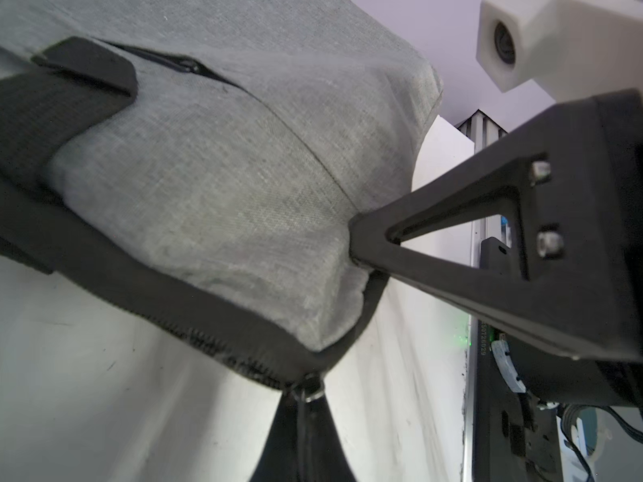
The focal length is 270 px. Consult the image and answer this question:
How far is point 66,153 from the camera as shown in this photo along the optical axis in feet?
0.229

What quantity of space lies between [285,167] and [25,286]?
13.3 cm

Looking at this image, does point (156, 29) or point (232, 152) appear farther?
point (156, 29)

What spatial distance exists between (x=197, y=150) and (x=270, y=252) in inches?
1.43

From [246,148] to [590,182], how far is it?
9.6 centimetres

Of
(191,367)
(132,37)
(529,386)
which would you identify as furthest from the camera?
(529,386)

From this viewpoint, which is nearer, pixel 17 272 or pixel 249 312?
pixel 249 312

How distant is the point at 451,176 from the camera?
0.095 m

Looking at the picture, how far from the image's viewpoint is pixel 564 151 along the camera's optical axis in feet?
0.251

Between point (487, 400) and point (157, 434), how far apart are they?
214mm

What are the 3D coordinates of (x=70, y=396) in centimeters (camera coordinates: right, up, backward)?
(-10.8, -6.3, -11.1)

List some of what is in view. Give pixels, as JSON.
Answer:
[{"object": "zip teeth", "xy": [205, 344]}]

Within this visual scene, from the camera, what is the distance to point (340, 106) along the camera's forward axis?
119mm

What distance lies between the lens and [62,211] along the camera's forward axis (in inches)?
2.74

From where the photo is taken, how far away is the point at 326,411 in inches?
3.02

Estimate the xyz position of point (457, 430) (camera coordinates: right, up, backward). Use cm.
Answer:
(9.2, -12.1, -19.0)

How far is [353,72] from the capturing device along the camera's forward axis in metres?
0.138

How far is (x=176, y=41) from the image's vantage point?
11.0cm
